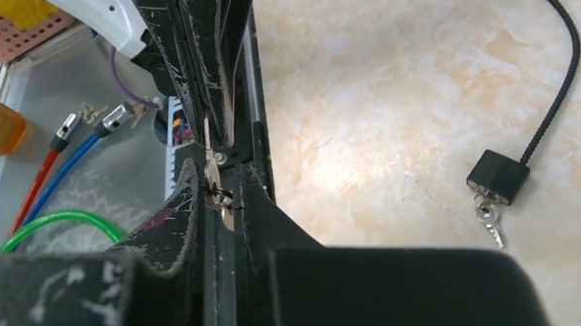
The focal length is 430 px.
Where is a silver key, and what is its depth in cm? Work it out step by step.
Position in the image: (486, 208)
Opposite edges: (481, 202), (504, 247)
Apparent size = sqrt((504 - 481)**2 + (247 - 202)**2) = 51 px
Physical size ~ 3.6 cm
Depth = focal length * physical size / apparent size = 430 * 3.6 / 51 = 30.4 cm
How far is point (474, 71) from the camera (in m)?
0.388
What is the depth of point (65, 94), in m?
0.716
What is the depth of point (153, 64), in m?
0.414
